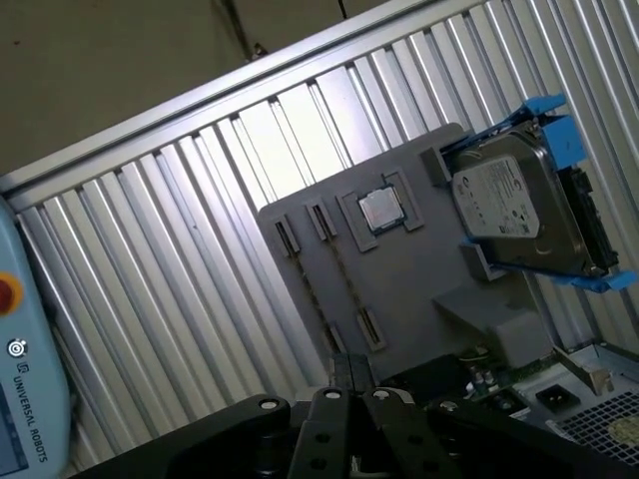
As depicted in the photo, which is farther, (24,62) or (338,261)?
(24,62)

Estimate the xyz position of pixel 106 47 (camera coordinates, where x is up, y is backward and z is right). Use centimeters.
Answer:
(55.2, -109.3, -60.0)

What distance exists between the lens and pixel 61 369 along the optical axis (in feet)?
1.151

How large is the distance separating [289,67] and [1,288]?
1.027 feet

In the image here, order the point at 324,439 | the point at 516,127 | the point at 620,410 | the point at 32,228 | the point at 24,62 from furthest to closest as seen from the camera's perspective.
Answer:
the point at 24,62 → the point at 32,228 → the point at 620,410 → the point at 516,127 → the point at 324,439

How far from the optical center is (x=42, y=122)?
111.1 cm

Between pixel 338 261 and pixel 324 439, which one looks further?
pixel 338 261

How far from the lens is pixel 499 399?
35.8 cm

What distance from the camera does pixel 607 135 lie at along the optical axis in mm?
376

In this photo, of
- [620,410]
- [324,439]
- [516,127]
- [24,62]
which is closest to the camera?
[324,439]

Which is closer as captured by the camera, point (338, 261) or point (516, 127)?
point (516, 127)

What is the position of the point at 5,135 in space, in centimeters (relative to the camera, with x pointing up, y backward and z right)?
(30.9, -110.3, -89.0)

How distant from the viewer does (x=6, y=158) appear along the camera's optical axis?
110.6cm

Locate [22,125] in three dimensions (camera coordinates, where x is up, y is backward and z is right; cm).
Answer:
(33.9, -110.8, -84.7)

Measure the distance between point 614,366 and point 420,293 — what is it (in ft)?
0.605

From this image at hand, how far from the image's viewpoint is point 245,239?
37.1cm

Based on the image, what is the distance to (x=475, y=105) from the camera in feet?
1.216

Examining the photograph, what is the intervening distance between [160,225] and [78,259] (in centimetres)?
8.4

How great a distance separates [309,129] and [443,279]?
189 mm

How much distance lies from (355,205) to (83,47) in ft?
3.728

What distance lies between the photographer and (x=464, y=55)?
1.205ft

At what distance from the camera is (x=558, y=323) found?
385 millimetres

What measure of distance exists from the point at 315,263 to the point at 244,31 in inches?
36.78
